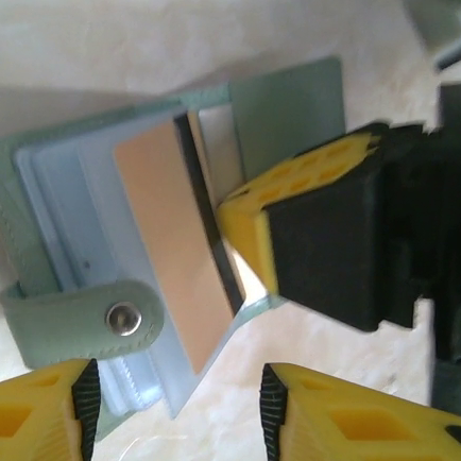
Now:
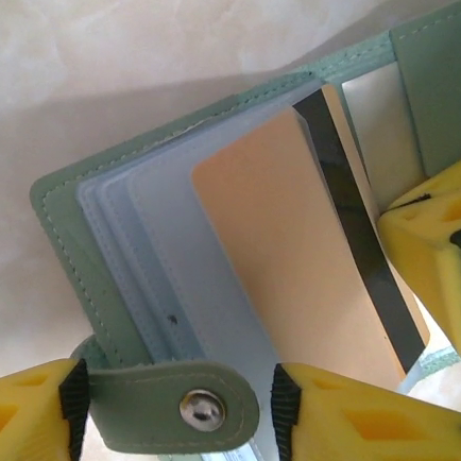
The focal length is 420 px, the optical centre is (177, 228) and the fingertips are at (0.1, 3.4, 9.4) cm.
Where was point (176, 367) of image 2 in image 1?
[102, 286]
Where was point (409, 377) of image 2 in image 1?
[234, 323]
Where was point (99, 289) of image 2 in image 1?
[26, 240]
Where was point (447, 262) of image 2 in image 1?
[260, 222]
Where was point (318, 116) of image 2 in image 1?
[185, 130]
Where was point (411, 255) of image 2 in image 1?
[238, 224]
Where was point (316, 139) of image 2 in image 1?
[184, 145]
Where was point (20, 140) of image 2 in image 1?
out of view
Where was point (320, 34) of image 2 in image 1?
[180, 77]
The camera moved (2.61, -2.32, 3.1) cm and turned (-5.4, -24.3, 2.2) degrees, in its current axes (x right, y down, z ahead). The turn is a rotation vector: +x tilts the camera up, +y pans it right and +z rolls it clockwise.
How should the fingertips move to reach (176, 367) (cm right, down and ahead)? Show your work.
Match in image 1: (102, 286)
Lens distortion: small
Corrected for the turn = (102, 286) rotated by (5.4, 24.3, -2.2) degrees = (285, 245)
Parallax in y = 245 − 367 = -122 px
Pixels from centre = 245 − 228 = 17 px
Depth = (focal length × move down − pixels from centre × move ahead) / parallax = (420 × (-2.32) − 17 × 3.1) / (-122) = (-974.4 − 52.7) / (-122) = -1027.1 / (-122) = 8.4 cm
Right of the camera = (x − centre x) × depth / focal length = (176 − 177) × 8.4 / 420 = 0.0 cm
Down from the camera = (y − centre y) × depth / focal length = (367 − 228) × 8.4 / 420 = 2.8 cm
Offset = (right, down, depth) − fingertips = (0.0, 2.8, 8.4) − (0.1, 3.4, 9.4) = (-0.1, -0.6, -1.0) cm
Is that point where the fingertips would close? yes
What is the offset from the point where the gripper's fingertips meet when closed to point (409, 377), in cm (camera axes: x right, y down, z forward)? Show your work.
Match in image 1: (234, 323)
Lens distortion: small
Corrected for the turn = (234, 323) rotated by (5.4, 24.3, -2.2) degrees = (440, 288)
Parallax in y = 288 − 377 = -89 px
Pixels from centre = 288 − 228 = 60 px
Depth = (focal length × move down − pixels from centre × move ahead) / parallax = (420 × (-2.32) − 60 × 3.1) / (-89) = (-974.4 − 186) / (-89) = -1160.4 / (-89) = 13.0 cm
Right of the camera = (x − centre x) × depth / focal length = (409 − 177) × 13.0 / 420 = 7.2 cm
Down from the camera = (y − centre y) × depth / focal length = (377 − 228) × 13.0 / 420 = 4.6 cm
Offset = (right, down, depth) − fingertips = (7.2, 4.6, 13.0) − (0.1, 3.4, 9.4) = (7.1, 1.2, 3.6) cm
Is that point where the fingertips would close? no
